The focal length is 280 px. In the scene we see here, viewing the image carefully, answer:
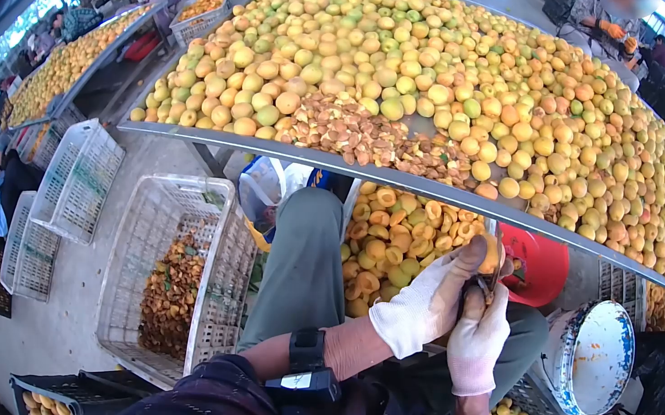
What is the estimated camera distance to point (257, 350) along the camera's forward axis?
0.259 metres

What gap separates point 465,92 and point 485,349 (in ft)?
1.714

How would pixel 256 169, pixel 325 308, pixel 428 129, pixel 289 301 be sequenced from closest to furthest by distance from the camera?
pixel 289 301, pixel 325 308, pixel 428 129, pixel 256 169

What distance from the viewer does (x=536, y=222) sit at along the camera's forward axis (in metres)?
0.399

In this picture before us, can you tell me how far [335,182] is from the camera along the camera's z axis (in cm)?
84.7

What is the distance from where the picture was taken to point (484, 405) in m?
0.216

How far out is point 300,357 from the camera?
0.248 meters

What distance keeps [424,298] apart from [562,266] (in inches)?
33.02

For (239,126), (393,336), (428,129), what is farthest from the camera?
(428,129)

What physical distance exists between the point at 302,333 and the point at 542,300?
772 mm

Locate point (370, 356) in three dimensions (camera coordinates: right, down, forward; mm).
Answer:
(36, 148, 248)

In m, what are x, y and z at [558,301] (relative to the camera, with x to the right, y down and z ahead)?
(0.831, 0.331, 0.726)

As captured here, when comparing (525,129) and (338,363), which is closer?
(338,363)

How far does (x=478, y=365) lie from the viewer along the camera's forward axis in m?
0.222

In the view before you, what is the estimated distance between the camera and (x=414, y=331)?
0.783 feet

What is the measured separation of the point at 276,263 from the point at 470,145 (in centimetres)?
42.1

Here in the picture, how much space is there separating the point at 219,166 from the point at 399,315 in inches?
31.48

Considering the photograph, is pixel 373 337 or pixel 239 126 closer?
pixel 373 337

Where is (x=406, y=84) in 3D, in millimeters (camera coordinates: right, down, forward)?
(151, -265, 538)

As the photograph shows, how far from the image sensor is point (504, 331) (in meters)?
0.234

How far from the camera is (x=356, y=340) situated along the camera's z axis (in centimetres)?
25.0

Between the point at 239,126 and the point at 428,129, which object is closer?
the point at 239,126

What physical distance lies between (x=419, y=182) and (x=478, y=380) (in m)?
0.311
